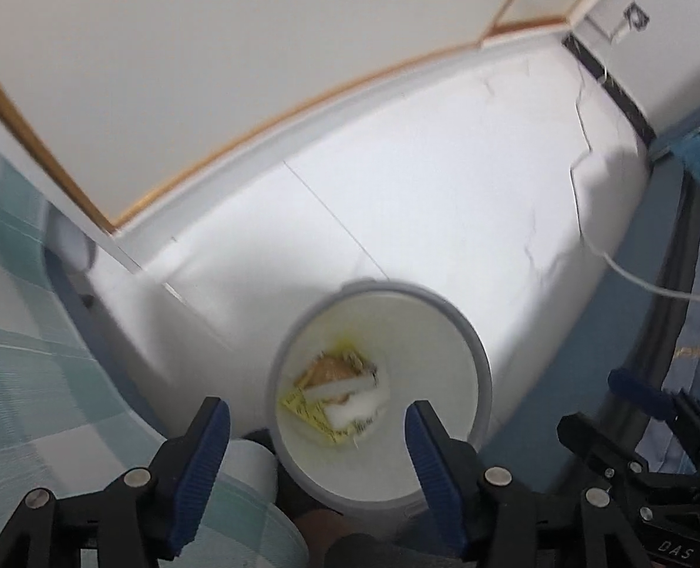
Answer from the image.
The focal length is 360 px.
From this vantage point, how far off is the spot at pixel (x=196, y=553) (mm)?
It's roughly 151mm from the lens.
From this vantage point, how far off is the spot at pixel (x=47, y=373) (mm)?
It's roughly 165mm from the lens.
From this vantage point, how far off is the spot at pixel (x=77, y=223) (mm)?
It's roughly 290mm from the lens.
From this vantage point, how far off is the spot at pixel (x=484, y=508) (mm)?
It's roughly 66mm from the lens.
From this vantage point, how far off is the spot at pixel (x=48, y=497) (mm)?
It's roughly 49mm from the lens.
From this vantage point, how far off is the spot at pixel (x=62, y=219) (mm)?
It's roughly 314mm from the lens.
